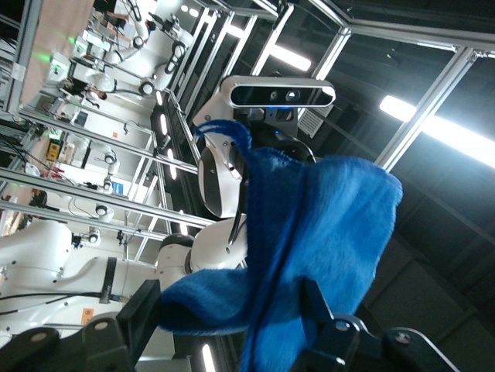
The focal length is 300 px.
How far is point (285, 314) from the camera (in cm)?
14.6
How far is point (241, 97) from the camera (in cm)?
24.9
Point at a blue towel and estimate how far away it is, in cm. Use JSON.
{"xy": [322, 217], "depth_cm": 14.2}
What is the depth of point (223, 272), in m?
0.157
